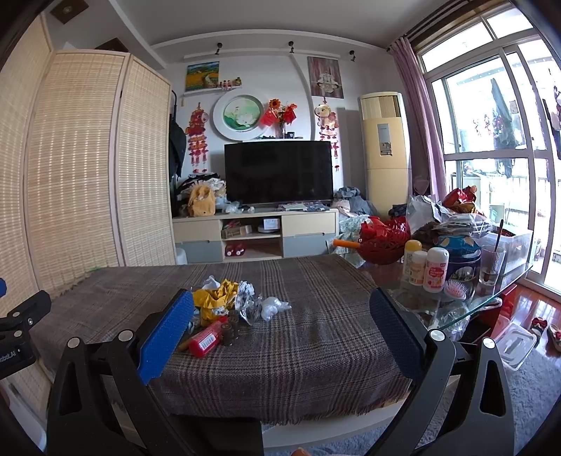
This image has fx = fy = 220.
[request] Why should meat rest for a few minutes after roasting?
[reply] Resting lets the juices settle, so less runs out when the meat is cut.
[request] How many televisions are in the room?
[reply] Just one
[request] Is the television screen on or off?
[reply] The television screen is dark and looks switched off.
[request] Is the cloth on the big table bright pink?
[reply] No, it's dark brownish grey
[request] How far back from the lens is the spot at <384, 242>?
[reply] 598 millimetres
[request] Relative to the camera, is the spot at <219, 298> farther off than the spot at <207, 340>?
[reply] Yes
